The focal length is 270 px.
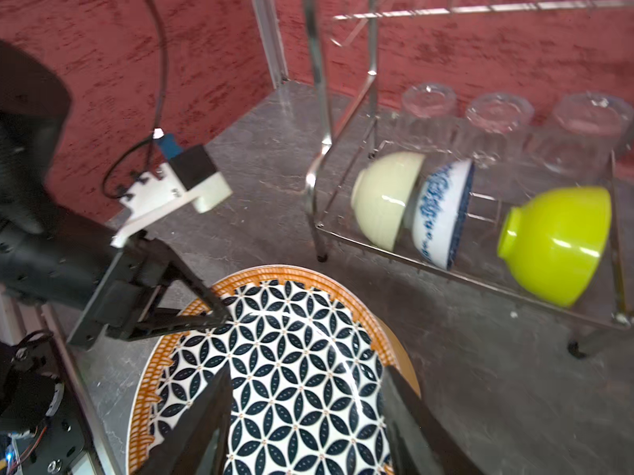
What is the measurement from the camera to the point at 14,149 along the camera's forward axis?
122 mm

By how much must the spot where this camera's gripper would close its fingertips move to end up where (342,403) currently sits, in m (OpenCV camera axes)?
(0.027, 0.083, 0.135)

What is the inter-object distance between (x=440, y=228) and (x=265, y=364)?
0.660ft

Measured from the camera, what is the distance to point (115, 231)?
18.6cm

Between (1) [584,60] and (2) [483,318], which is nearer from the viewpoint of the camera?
(2) [483,318]

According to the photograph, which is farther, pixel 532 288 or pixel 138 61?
pixel 138 61

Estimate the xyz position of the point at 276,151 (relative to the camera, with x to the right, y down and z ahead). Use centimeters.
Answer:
(-9.2, -17.9, 58.3)

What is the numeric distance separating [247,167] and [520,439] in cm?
56.4

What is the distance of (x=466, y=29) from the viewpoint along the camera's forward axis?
44.9cm

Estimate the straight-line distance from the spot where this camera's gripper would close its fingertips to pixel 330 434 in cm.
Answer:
16.2

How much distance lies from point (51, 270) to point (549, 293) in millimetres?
395

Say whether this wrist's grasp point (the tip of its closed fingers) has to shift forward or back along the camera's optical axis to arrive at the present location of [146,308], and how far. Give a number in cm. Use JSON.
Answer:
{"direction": "forward", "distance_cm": 9.4}

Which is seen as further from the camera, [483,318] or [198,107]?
[198,107]

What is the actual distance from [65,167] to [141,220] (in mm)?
495

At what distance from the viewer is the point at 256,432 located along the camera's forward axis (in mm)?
225

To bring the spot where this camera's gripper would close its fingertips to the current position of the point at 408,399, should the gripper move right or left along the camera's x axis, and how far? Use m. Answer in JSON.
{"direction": "right", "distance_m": 0.032}

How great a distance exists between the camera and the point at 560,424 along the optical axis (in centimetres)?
28.4

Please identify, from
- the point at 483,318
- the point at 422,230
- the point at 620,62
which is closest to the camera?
the point at 422,230

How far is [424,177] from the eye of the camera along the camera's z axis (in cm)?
29.4

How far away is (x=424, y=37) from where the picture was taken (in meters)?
0.496

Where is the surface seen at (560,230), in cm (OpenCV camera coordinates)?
(21.2, -0.6, 24.6)

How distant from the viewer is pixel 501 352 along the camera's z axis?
324 millimetres

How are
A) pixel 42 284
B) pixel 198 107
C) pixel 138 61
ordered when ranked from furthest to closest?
pixel 198 107 > pixel 138 61 > pixel 42 284

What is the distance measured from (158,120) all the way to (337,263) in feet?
1.636

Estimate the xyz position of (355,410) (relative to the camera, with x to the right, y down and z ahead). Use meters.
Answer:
(0.031, 0.134, 0.227)

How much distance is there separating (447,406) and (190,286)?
293mm

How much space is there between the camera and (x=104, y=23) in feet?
1.457
